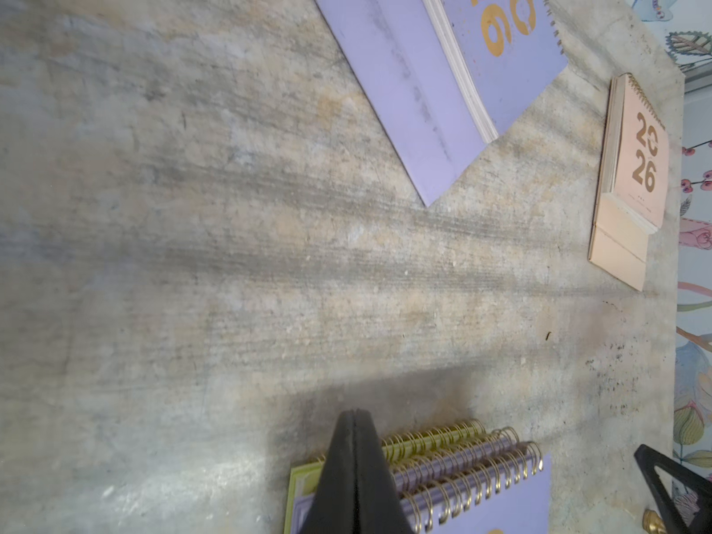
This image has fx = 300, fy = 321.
Q: If I'm looking through this camera, how far away is the point at (89, 411)? Report lengths in cm. Leave out the unit.
A: 11.8
Q: How far would I have to move to get from the point at (422, 384) to the point at (89, 411) in a straight line? Report lengths in cm. Leave out the unit.
A: 17.5
Q: Tell me how far into the scene the point at (76, 216) sits, measured from the camera. Report lengths in cm. Leave out the unit.
A: 11.4
Q: What's the range from the camera to the point at (530, 89)? Report lengths in cm. Leave out the unit.
A: 24.1
Q: Depth of the point at (422, 384) from the viewer? Report lengths in cm. Leave out the unit.
A: 20.6
Q: Please report the distance between the lens and the point at (32, 342). Report lengths in cm. Leave out the unit.
A: 10.9
Q: Which lies at the greater depth: the point at (485, 426) or the point at (220, 261)?
A: point at (485, 426)
Q: How far do you reckon the point at (530, 89) is from the point at (32, 342)? Report lengths in cm. Leave out the unit.
A: 33.3
